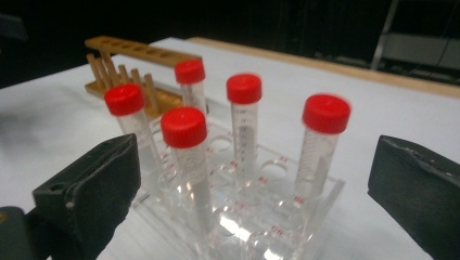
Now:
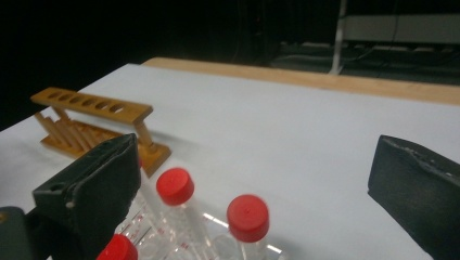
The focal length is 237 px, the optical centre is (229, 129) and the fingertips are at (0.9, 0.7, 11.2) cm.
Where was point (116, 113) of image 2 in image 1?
[167, 58]
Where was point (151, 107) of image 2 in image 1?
[200, 58]
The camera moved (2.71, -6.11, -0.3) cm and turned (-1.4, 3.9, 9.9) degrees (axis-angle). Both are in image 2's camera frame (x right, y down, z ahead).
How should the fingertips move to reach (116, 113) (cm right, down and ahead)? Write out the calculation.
Match in image 1: (167, 58)
Lens distortion: small
With the camera's turn undone = (167, 58) rotated by (1.4, -3.9, -9.9) degrees = (137, 64)
Disparity in y = 64 - 113 = -49 px
Pixels from centre = 64 - 129 = -65 px
Depth = (focal length * move down - pixels from centre * move ahead) / disparity = (237 * (-6.11) - (-65) * (-0.3)) / (-49) = (-1448.07 - 19.5) / (-49) = -1467.57 / (-49) = 30.0 cm
Right of the camera = (x - centre x) * depth / focal length = (116 - 229) * 30.0 / 237 = -14.3 cm
Down from the camera = (y - centre y) * depth / focal length = (113 - 129) * 30.0 / 237 = -2.0 cm
Offset = (right, down, depth) - fingertips = (-14.3, -2.0, 30.0) - (0.9, 0.7, 11.2) = (-15.2, -2.7, 18.8) cm
Between the fingers? no
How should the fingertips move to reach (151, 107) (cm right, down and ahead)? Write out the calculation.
Match in image 1: (200, 58)
Lens distortion: small
With the camera's turn undone = (200, 58) rotated by (1.4, -3.9, -9.9) degrees = (171, 58)
Disparity in y = 58 - 107 = -49 px
Pixels from centre = 58 - 129 = -71 px
Depth = (focal length * move down - pixels from centre * move ahead) / disparity = (237 * (-6.11) - (-71) * (-0.3)) / (-49) = (-1448.07 - 21.3) / (-49) = -1469.37 / (-49) = 30.0 cm
Right of the camera = (x - centre x) * depth / focal length = (151 - 229) * 30.0 / 237 = -9.9 cm
Down from the camera = (y - centre y) * depth / focal length = (107 - 129) * 30.0 / 237 = -2.8 cm
Offset = (right, down, depth) - fingertips = (-9.9, -2.8, 30.0) - (0.9, 0.7, 11.2) = (-10.8, -3.5, 18.8) cm
Between the fingers? no
